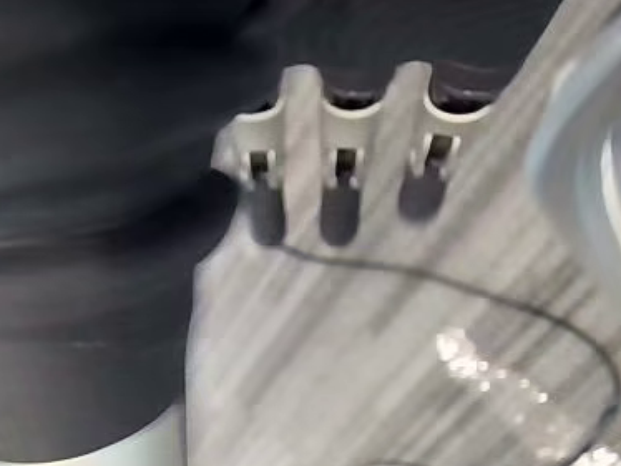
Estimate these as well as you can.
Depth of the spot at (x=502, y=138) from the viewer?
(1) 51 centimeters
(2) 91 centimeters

1

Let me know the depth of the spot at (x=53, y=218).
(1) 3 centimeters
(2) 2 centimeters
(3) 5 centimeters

3

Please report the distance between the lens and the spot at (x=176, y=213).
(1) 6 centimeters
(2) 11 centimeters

1

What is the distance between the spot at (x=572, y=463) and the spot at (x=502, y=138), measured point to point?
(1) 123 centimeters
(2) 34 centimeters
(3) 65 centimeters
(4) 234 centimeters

2

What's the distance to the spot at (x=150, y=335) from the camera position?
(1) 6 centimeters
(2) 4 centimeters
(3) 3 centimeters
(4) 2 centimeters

1

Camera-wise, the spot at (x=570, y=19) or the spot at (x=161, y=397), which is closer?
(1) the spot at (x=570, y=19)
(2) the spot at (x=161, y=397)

2

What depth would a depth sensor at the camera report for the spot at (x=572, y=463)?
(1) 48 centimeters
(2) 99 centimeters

1

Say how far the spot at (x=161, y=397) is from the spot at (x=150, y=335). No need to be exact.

1 centimeter

